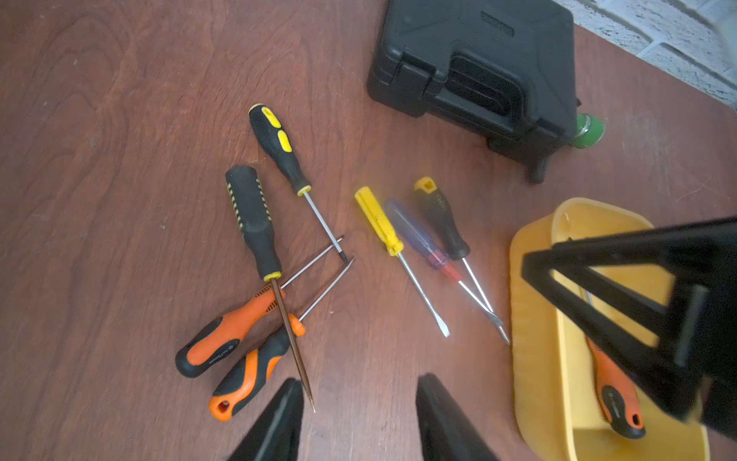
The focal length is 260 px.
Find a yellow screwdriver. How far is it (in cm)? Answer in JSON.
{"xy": [369, 205], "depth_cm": 24.6}
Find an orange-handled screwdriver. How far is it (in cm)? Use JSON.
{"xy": [218, 338], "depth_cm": 18.3}
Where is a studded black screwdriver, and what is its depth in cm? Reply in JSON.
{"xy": [244, 184], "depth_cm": 21.0}
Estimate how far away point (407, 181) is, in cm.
28.2
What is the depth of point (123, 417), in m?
0.179
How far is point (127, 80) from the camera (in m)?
0.228
